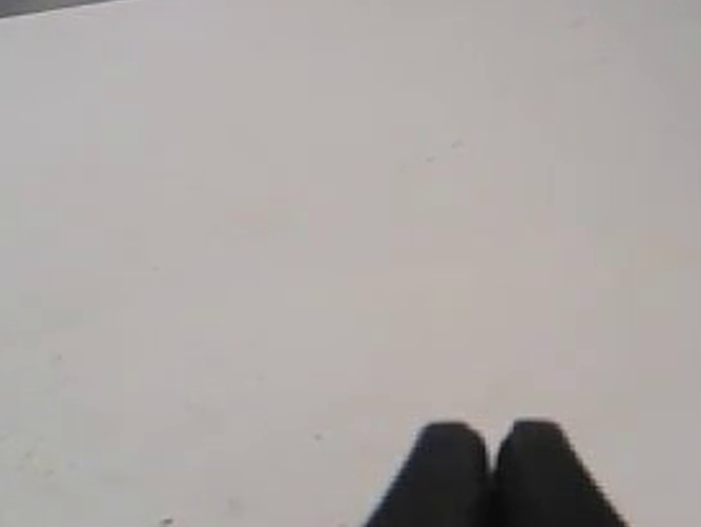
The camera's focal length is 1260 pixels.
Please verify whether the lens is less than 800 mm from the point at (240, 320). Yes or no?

yes

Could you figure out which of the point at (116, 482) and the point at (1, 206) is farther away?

point at (1, 206)

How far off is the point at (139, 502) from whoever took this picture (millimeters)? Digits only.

386

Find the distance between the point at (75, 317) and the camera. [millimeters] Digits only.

467

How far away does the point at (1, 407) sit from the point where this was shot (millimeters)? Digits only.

435

